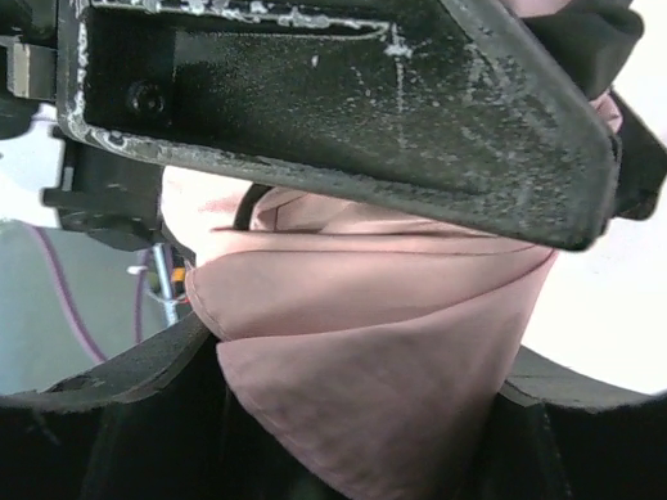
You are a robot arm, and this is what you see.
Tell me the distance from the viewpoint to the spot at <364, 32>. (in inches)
3.0 inches.
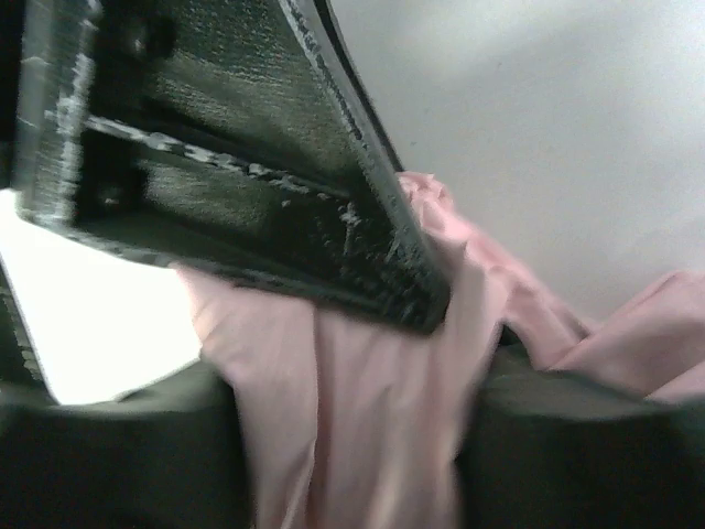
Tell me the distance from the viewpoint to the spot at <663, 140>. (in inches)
5.5 inches.
